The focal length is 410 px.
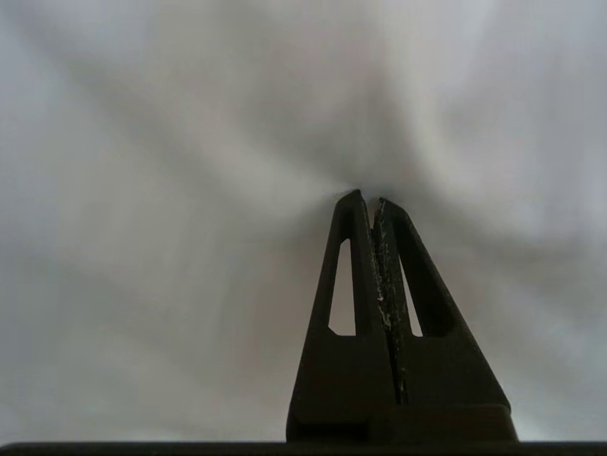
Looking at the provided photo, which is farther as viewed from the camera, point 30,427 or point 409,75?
point 30,427

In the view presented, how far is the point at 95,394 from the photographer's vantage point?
0.474ft

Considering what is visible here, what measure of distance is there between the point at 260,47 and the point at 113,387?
120mm

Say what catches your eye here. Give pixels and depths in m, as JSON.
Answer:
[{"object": "duvet", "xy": [127, 190], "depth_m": 0.104}]

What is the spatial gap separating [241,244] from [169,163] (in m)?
0.03

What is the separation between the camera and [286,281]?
114 mm

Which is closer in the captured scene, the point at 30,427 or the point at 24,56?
the point at 24,56

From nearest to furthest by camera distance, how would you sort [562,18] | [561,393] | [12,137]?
[562,18], [12,137], [561,393]

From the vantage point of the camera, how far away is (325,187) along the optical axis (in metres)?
0.10

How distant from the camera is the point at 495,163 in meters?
0.10

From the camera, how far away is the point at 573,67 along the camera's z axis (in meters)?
0.08

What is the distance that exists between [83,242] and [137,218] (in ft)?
0.06

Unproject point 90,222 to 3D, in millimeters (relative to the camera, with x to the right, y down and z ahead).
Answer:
(-54, -1, 110)

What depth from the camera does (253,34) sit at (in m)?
0.08

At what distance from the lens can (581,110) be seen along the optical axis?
84 millimetres

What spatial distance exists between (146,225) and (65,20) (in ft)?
0.15

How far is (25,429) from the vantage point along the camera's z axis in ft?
0.51

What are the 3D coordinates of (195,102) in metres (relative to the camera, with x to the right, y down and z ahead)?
(-0.023, -0.027, 0.090)
